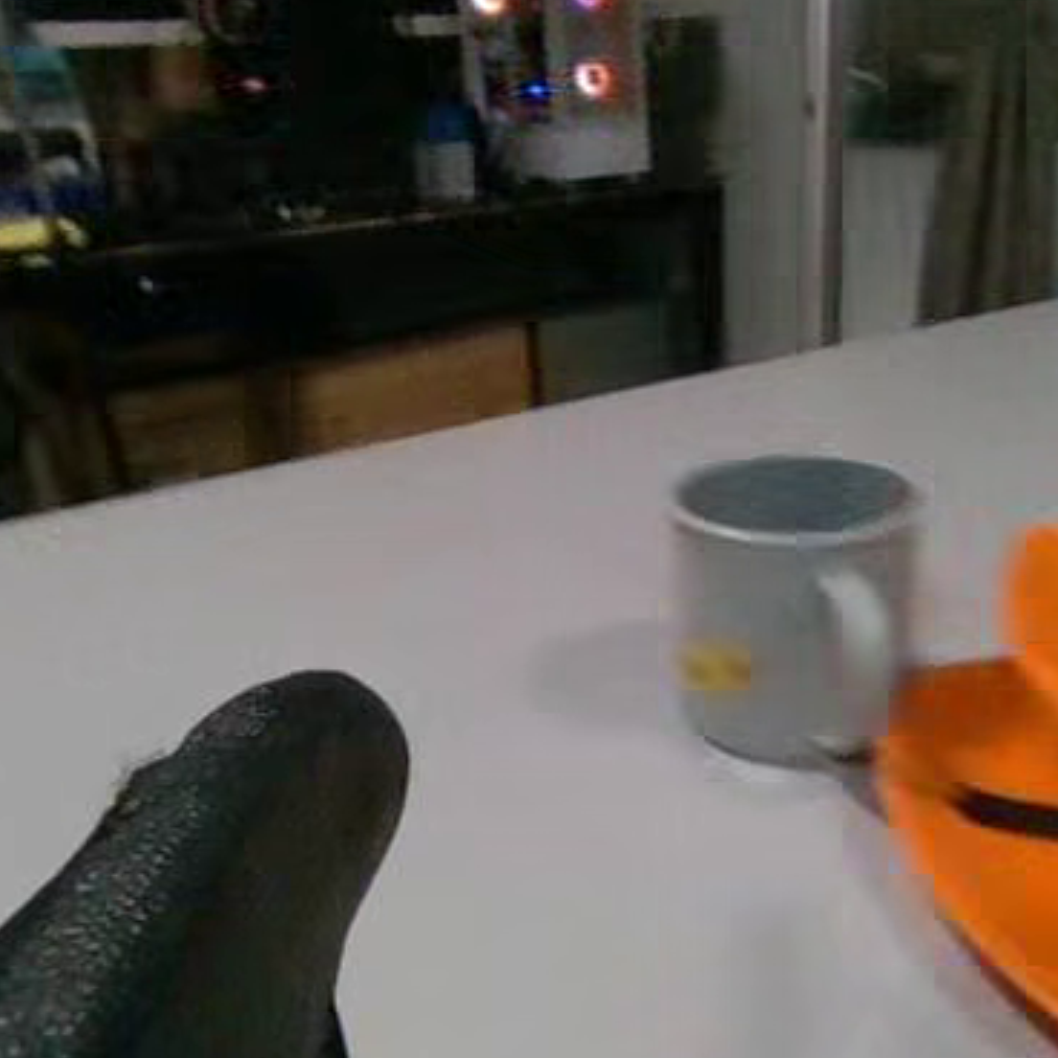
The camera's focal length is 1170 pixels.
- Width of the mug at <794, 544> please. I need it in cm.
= 6.9
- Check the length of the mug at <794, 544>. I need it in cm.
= 10.4
